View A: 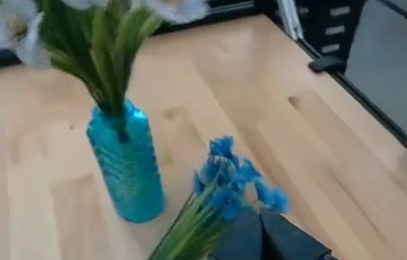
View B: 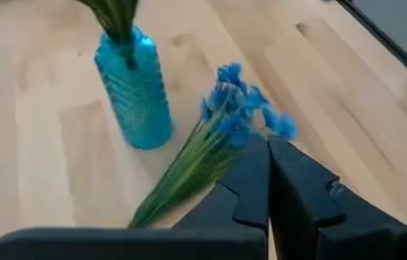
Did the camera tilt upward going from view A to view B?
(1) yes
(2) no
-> (2) no
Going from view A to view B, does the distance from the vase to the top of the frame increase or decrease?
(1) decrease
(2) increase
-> (1) decrease
